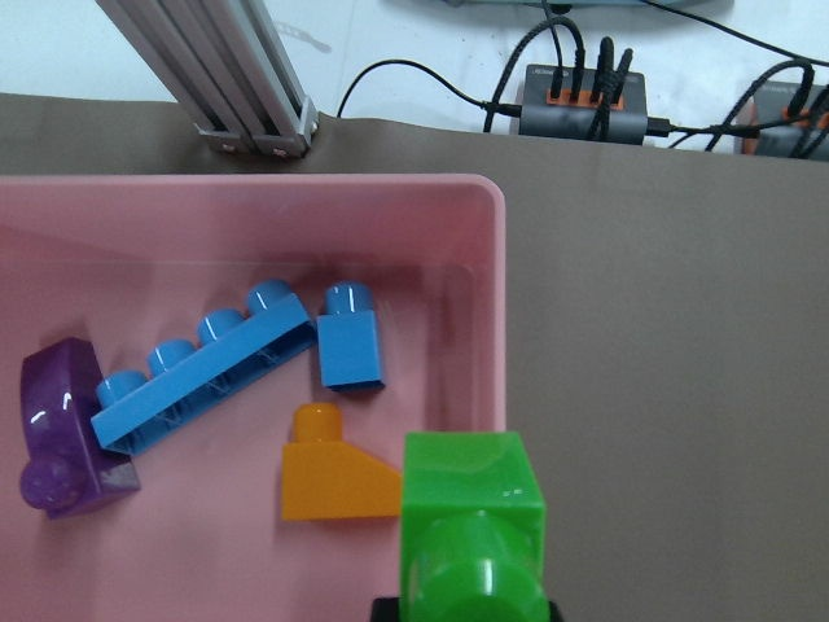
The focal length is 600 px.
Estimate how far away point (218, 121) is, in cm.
35.3
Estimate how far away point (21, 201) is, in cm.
29.5
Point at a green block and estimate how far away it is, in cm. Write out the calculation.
Location: (473, 502)
Endpoints: (402, 527), (544, 527)
Apparent span = 544 - 402 = 142 px
Real span ~ 3.2 cm
Depth = focal length * real span / apparent span = 600 * 3.2 / 142 = 13.5 cm
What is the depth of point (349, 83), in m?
0.512
